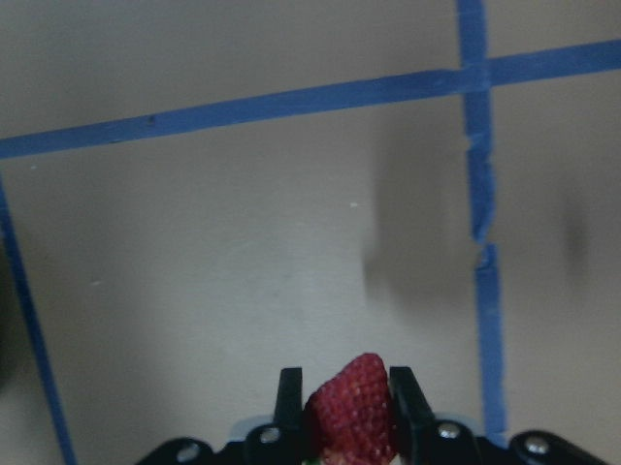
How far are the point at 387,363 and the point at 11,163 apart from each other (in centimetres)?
21.0

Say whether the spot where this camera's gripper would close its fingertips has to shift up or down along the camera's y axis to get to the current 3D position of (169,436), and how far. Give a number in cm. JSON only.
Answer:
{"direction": "down", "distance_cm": 5.1}

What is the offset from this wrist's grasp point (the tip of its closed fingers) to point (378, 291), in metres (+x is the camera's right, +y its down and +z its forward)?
(0.016, -0.033, 0.032)

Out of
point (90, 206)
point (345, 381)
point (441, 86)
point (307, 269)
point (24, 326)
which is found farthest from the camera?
point (24, 326)

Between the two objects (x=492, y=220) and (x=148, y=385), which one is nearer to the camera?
(x=492, y=220)

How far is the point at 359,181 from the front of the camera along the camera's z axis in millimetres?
184

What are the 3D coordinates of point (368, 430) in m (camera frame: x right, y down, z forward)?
(0.016, 0.057, 0.131)

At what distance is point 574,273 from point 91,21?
22.7cm

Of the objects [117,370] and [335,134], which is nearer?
[335,134]

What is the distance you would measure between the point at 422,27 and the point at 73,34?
153 millimetres

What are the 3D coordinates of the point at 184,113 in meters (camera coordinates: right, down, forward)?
(-0.055, -0.053, 0.197)

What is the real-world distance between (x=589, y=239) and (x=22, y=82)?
25.7 cm

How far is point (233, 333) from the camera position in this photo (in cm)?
21.6

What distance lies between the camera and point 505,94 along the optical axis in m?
0.16

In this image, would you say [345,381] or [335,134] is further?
[335,134]

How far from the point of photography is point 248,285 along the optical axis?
0.682ft

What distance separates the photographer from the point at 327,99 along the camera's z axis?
0.18 m

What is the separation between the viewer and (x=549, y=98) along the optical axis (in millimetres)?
160

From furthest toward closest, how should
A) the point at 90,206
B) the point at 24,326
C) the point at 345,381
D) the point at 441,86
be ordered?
1. the point at 24,326
2. the point at 90,206
3. the point at 441,86
4. the point at 345,381

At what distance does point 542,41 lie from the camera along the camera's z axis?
0.514 feet

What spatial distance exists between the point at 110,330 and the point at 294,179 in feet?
0.43

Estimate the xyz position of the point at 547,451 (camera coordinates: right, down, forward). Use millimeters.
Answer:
(53, 49, 101)

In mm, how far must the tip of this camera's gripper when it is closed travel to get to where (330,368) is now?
47

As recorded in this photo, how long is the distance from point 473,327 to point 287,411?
9.5 centimetres

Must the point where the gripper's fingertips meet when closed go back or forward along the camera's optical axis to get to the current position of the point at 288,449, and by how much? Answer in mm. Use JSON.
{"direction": "back", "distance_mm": 53}

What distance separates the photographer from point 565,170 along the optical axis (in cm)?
16.4

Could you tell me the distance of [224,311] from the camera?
0.21m
